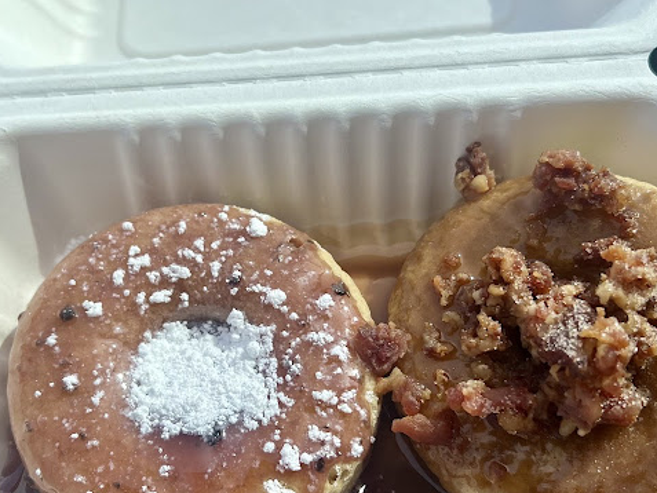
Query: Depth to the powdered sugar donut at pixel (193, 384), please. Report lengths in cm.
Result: 26.1 centimeters
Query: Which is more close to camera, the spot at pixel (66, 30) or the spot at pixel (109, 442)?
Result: the spot at pixel (109, 442)
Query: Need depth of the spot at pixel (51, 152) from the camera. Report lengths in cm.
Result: 28.8 centimeters
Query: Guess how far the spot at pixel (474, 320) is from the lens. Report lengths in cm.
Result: 25.5 centimeters
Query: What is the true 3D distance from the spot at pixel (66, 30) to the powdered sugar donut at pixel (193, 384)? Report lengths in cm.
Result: 11.9 centimeters
